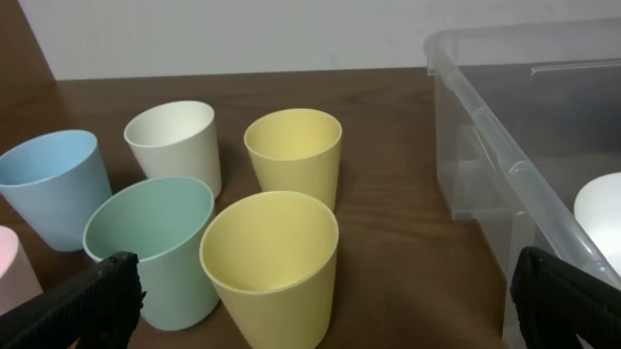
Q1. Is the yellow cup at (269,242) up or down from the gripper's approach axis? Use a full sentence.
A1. To aim directly at the yellow cup at (269,242), the end effector must shift, in its own frame, down.

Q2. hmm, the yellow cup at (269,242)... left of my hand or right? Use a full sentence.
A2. In the photo, the yellow cup at (269,242) is found to the left of the gripper.

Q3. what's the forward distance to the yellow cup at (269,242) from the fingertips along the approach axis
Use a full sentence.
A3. The gripper's remaining advance to be level with the yellow cup at (269,242) is 13.5 cm.

